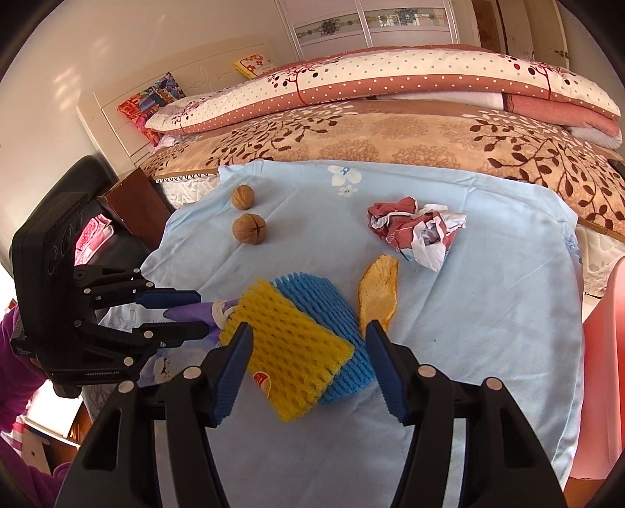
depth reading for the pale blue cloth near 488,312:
13.9 cm
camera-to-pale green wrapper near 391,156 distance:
pale green wrapper not found
